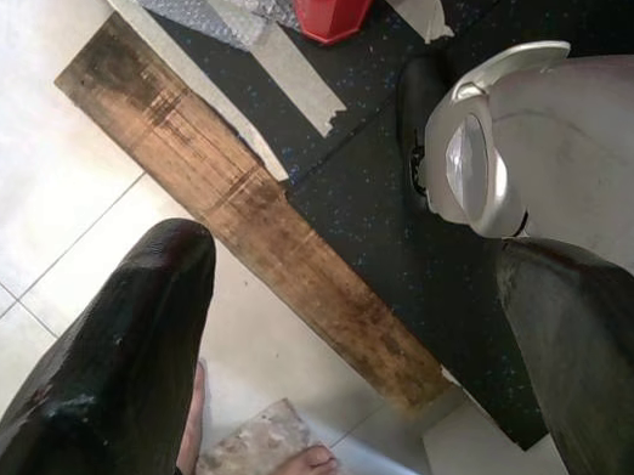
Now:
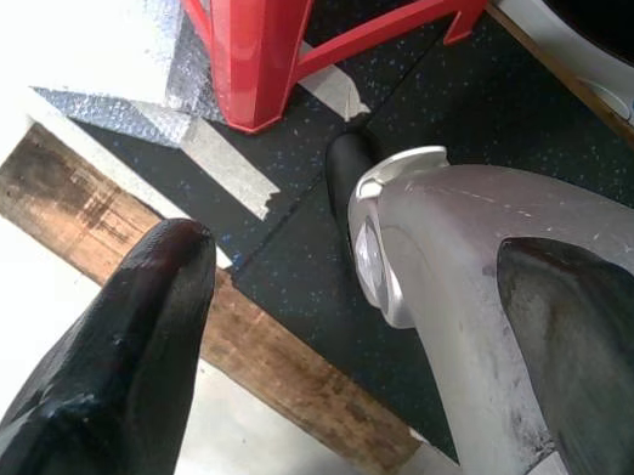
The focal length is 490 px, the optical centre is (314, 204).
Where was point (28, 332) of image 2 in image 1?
[90, 219]
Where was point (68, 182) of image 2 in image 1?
[138, 78]
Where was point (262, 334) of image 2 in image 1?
[309, 254]
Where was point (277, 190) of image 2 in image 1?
[344, 107]
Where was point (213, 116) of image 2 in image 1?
[288, 21]
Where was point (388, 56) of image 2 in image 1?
out of view
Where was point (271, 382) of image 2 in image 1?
[311, 301]
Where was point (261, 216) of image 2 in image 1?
[324, 133]
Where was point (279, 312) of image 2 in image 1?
[329, 233]
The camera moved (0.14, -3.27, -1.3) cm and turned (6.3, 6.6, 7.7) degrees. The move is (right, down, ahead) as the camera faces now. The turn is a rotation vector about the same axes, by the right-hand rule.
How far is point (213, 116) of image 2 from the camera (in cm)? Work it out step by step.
Match in image 1: (288, 21)
Lens distortion: small
Without the rotation = (288, 21) rotated by (-6.3, -6.6, -7.7) degrees = (212, 87)
Shift in y = 87 - 116 = -29 px
Pixels from centre = 87 - 204 = -117 px
Depth = (focal length · move down - pixels from centre · move ahead) / shift = (490 · (-3.27) - (-117) · (-1.3)) / (-29) = (-1602.3 - 152.1) / (-29) = -1754.4 / (-29) = 60.5 cm
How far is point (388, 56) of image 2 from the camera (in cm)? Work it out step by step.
Match in image 1: out of view, so can't triangulate
Depth ≈ 62.4 cm
